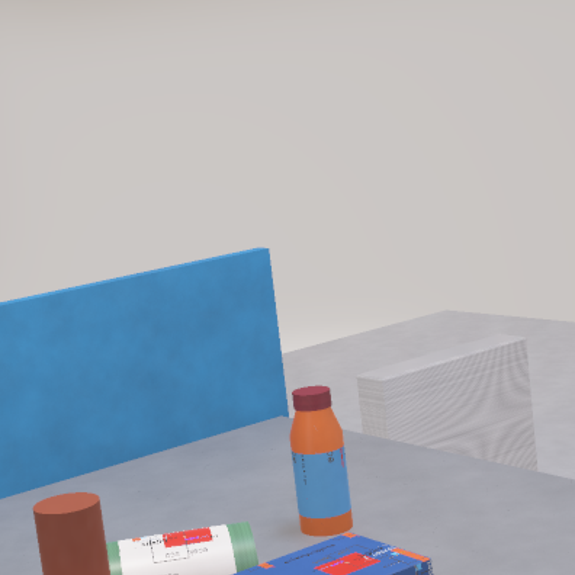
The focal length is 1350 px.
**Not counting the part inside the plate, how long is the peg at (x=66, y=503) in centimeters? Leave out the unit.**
6.9

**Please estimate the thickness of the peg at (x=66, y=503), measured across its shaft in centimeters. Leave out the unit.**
3.7

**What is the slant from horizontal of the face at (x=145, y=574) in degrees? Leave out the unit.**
55

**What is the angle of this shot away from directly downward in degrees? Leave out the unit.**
81

